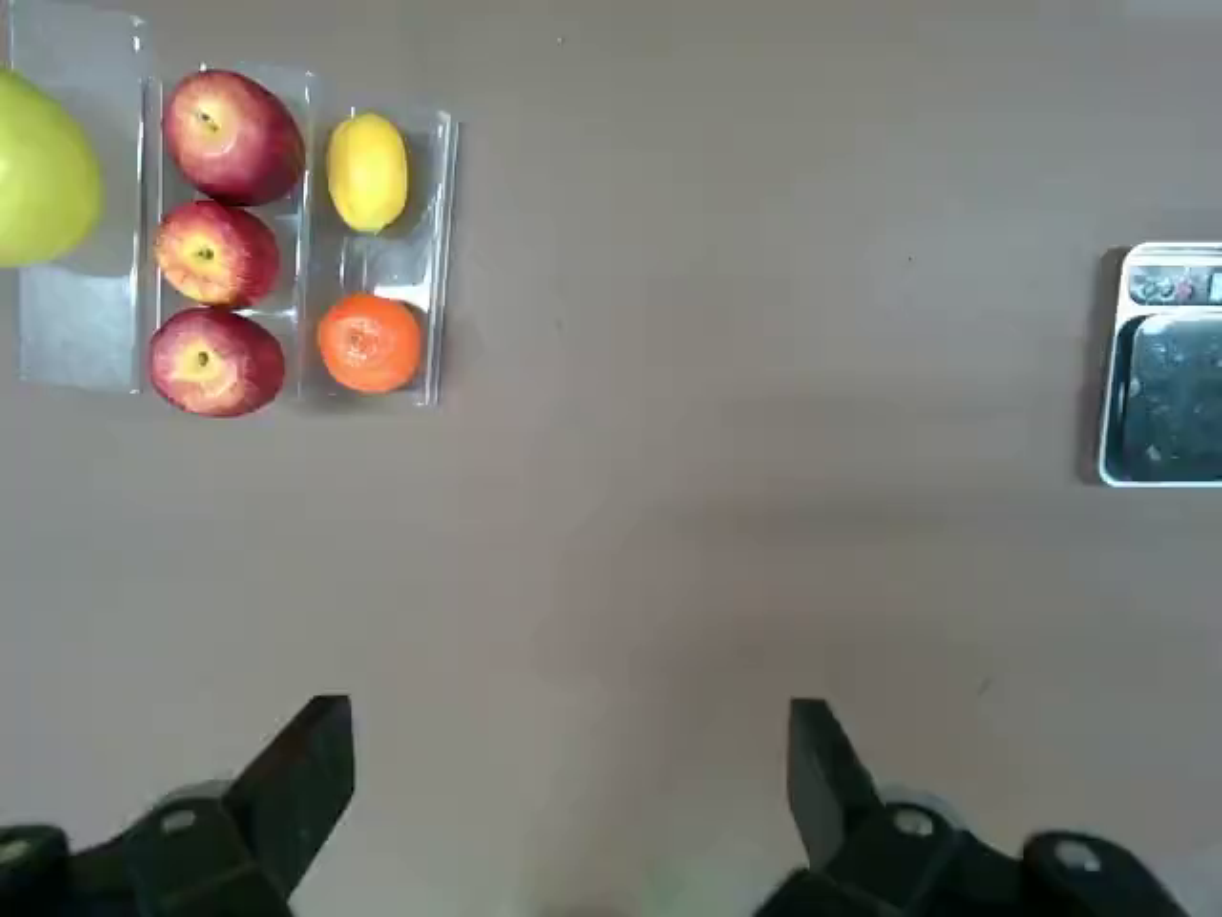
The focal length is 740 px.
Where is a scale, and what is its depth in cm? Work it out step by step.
Pixel: (1163, 363)
Edges: (1159, 243), (1159, 486)
Apparent span = 486 − 243 = 243 px
Physical span ≈ 20.4 cm
Depth = focal length × physical span ÷ apparent span = 740 × 20.4 ÷ 243 = 62.1 cm
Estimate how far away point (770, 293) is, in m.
0.623
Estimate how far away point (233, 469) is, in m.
0.644
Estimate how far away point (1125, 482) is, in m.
0.635
